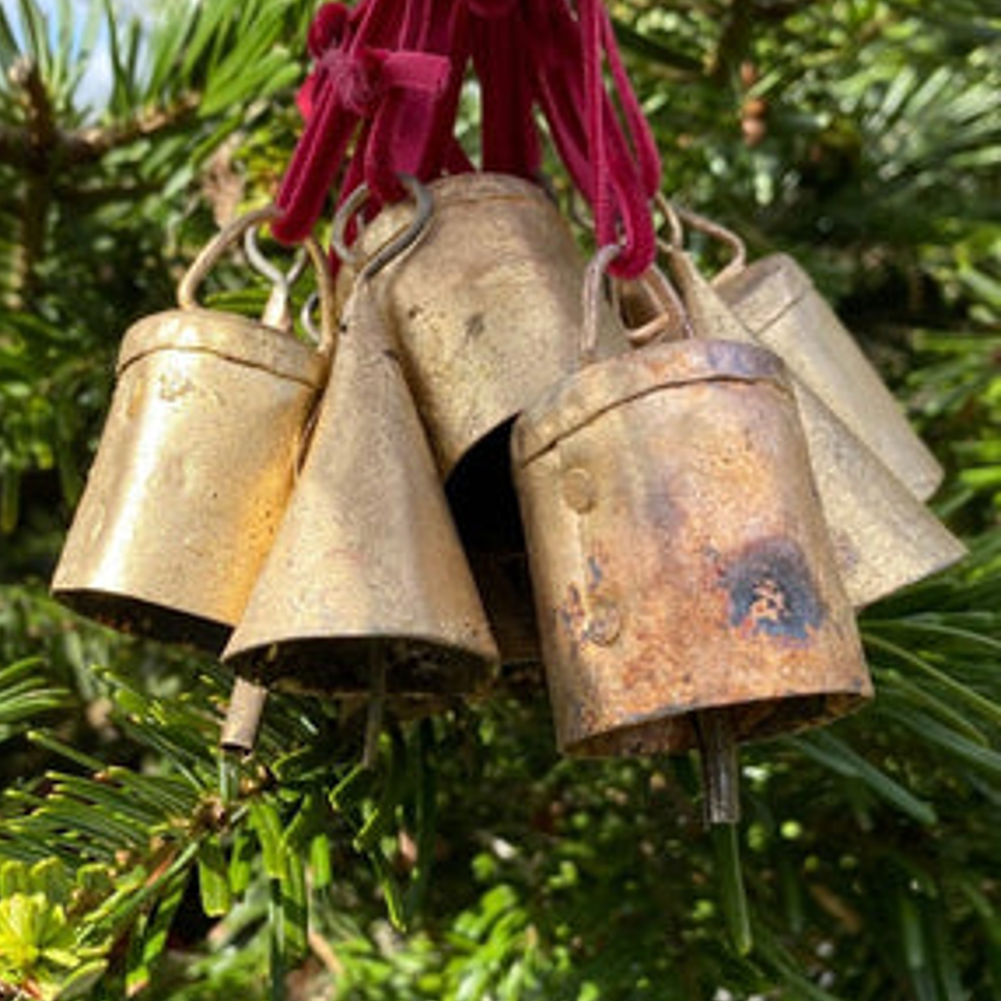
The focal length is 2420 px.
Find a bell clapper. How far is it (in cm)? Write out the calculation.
Location: (376, 705)
Endpoints: (369, 768), (379, 645)
Size in pixels = sqrt((379 - 369)^2 + (768 - 645)^2) = 123 px
Real size: about 1.7 cm
Distance from the camera = focal length * real size / size in pixels = 2420 * 1.7 / 123 = 33.4 cm
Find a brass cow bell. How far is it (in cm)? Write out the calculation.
Location: (365, 547)
Endpoints: (372, 260), (372, 701)
Size in pixels = 701 - 260 = 441 px
Real size: about 5.6 cm
Distance from the camera = focal length * real size / size in pixels = 2420 * 5.6 / 441 = 30.7 cm
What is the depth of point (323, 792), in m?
0.359
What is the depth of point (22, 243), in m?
0.451
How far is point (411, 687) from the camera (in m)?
0.341
